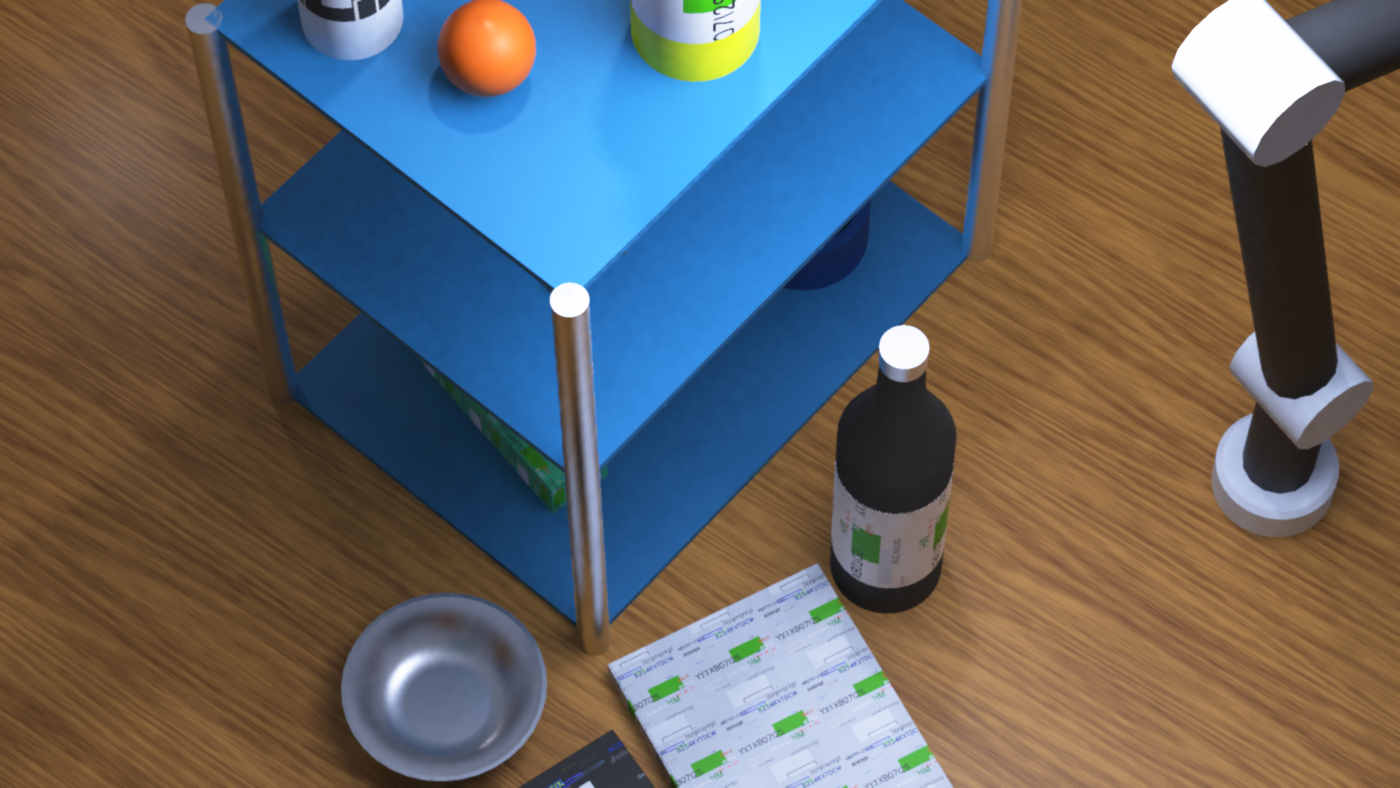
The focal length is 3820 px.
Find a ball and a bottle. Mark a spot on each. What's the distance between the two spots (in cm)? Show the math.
Ball: pixel (486, 48), depth: about 218.0 cm
Bottle: pixel (892, 483), depth: about 240.9 cm
Difference in the image plane: about 35.1 cm
Depth difference = 240.9 - 218.0 = 22.9 cm
Total distance = sqrt(difference in the image plane^2 + depth difference^2) = sqrt(35.1^2 + 22.9^2) = 41.9 cm
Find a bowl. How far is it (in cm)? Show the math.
Position in the image: (444, 686)
Edge pixels: (341, 687), (546, 687)
Size in pixels = 546 - 341 = 205 px
Physical size: about 13.5 cm
Distance from the camera = focal length * physical size / size in pixels = 3820 * 13.5 / 205 = 251.6 cm
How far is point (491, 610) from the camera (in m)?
2.544
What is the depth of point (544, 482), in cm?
257.6
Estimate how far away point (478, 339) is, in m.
2.409
